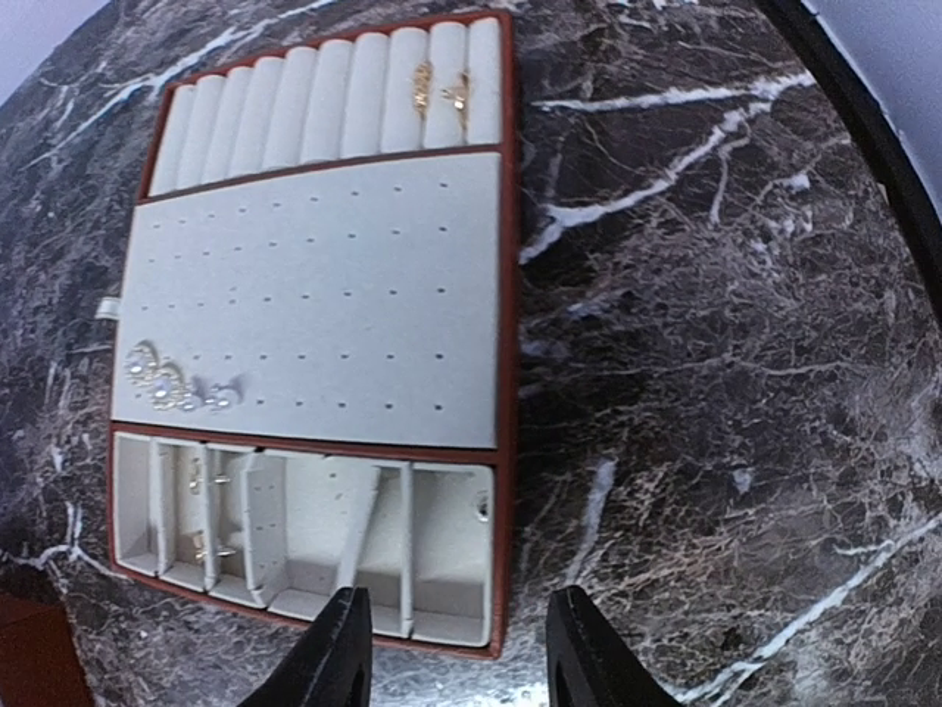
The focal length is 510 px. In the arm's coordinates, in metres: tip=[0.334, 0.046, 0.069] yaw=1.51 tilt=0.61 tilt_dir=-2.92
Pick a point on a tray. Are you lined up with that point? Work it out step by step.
Tray: pixel (340, 295)
Spot straight below the gripper: (486, 562)
Gap right in the picture ≈ -0.044 m
Gap up in the picture ≈ 0.076 m
Picture right, in the arm's axes = (cos(yaw), sin(yaw)) = (cos(1.51), sin(1.51)) = (0.061, 0.998)
Picture up, in the arm's axes = (-sin(yaw), cos(yaw)) = (-0.998, 0.061)
Move = gap right * picture right + gap up * picture up = -0.044 * (0.061, 0.998) + 0.076 * (-0.998, 0.061) = (-0.079, -0.039) m
Goal = tip + move = (0.334, 0.046) + (-0.079, -0.039) = (0.255, 0.007) m
Length of the move = sqrt((-0.079)^2 + (-0.039)^2) = 0.088 m
Lined up (within 0.02 m)? 0.088 >= 0.02, so no
